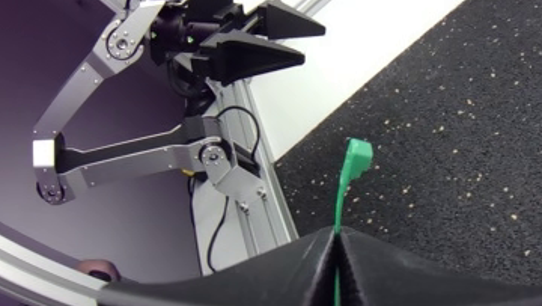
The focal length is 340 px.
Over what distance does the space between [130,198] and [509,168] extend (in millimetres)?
1822

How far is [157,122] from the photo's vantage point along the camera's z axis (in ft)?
7.802

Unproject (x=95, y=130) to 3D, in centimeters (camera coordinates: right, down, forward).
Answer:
(-106.9, -12.5, 187.4)

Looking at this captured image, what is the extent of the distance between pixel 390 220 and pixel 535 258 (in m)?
0.176

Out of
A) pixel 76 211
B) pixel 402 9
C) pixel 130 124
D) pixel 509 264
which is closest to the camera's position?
pixel 509 264

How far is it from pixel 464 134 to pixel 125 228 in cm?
168.0

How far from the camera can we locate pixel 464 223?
313 millimetres

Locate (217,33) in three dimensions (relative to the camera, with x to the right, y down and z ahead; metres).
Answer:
(-0.055, -0.114, 0.317)

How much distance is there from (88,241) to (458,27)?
165.6cm

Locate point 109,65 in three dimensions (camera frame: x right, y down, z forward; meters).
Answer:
(-0.200, -0.101, 0.373)

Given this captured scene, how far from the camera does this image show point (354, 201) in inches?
17.02

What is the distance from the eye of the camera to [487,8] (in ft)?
1.339

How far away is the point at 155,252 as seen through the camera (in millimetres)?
1690

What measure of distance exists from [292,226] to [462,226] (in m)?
0.241

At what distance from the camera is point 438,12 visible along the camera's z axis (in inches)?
19.39

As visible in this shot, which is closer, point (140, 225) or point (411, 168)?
point (411, 168)

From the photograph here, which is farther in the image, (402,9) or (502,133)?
(402,9)

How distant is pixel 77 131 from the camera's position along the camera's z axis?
1.758m

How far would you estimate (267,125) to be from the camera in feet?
2.238

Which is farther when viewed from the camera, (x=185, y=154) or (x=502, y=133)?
(x=185, y=154)

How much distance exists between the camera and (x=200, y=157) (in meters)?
0.499

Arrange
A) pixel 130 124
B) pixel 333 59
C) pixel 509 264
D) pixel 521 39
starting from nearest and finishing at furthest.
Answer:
pixel 509 264
pixel 521 39
pixel 333 59
pixel 130 124

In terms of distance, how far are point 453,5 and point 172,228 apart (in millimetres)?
1776
